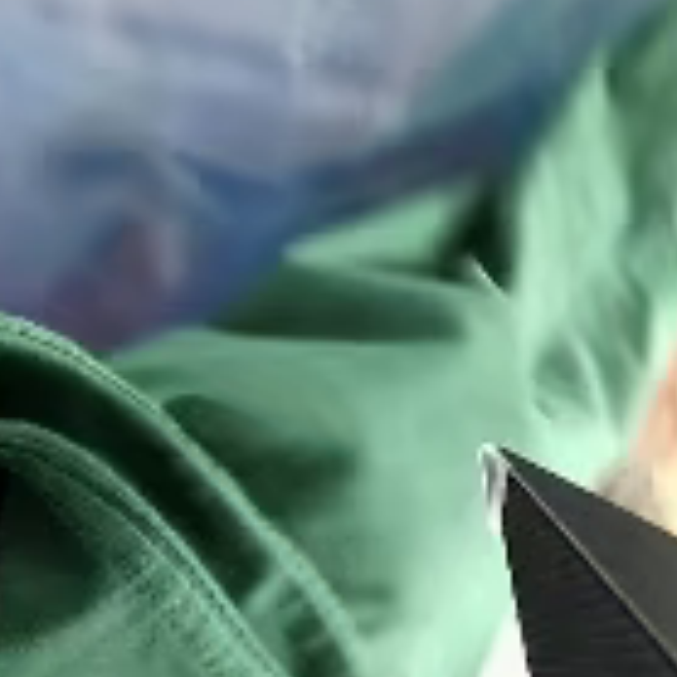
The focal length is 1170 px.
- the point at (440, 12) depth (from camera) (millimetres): 284
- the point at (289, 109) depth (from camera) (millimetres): 249
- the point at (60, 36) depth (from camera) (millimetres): 192
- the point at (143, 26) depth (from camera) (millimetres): 207
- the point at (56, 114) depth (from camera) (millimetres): 198
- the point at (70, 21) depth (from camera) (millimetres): 193
